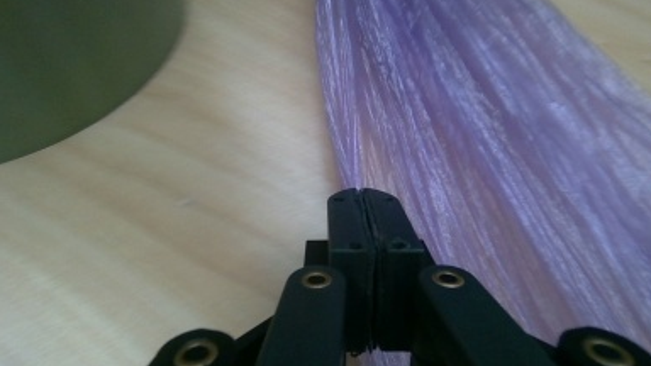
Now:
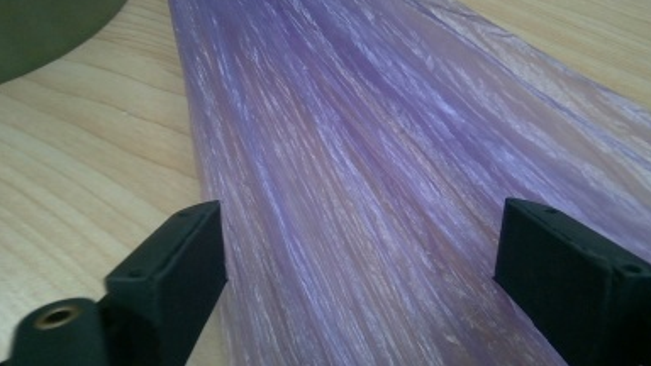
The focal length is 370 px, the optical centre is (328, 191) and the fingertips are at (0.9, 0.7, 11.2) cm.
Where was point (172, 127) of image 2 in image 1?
[245, 227]
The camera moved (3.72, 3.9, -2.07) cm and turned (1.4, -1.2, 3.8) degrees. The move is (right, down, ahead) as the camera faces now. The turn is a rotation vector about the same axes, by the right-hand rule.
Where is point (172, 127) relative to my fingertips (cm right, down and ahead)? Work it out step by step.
In image 1: (245, 227)
Lens distortion: small
With the camera's turn undone = (245, 227) rotated by (-1.4, 1.2, -3.8) degrees = (256, 241)
Shift in y = 241 - 127 = 114 px
Pixels from centre = 241 - 191 = 50 px
Depth = (focal length * move down - pixels from centre * move ahead) / shift = (370 * 3.9 - 50 * (-2.07)) / 114 = (1443 - (-103.5)) / 114 = 1546.5 / 114 = 13.6 cm
Right of the camera = (x - centre x) * depth / focal length = (172 - 328) * 13.6 / 370 = -5.7 cm
Down from the camera = (y - centre y) * depth / focal length = (127 - 191) * 13.6 / 370 = -2.4 cm
From the fingertips = (right, down, depth) - fingertips = (-5.7, -2.4, 13.6) - (0.9, 0.7, 11.2) = (-6.6, -3.1, 2.4) cm
Is that point where the fingertips would close? no
